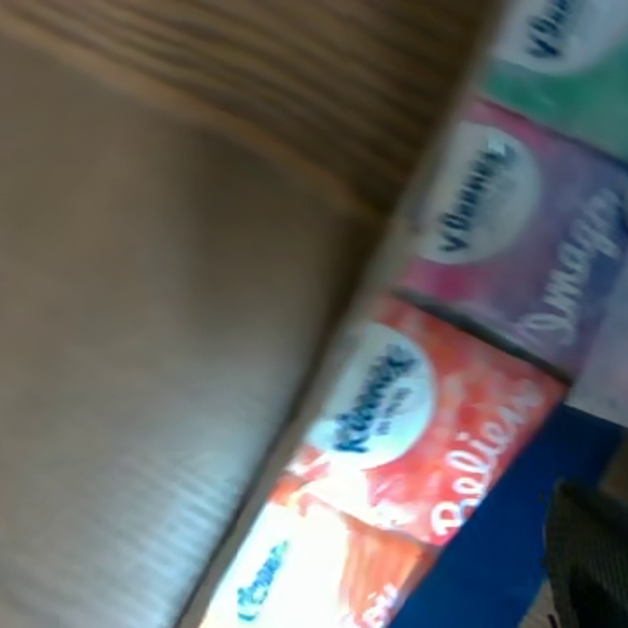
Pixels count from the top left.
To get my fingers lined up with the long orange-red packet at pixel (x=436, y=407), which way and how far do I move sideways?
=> Roughly 4.9 cm right for the long orange-red packet at pixel (x=436, y=407).
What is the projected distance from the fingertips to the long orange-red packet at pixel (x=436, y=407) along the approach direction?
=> The long orange-red packet at pixel (x=436, y=407) is 4.5 cm ahead.
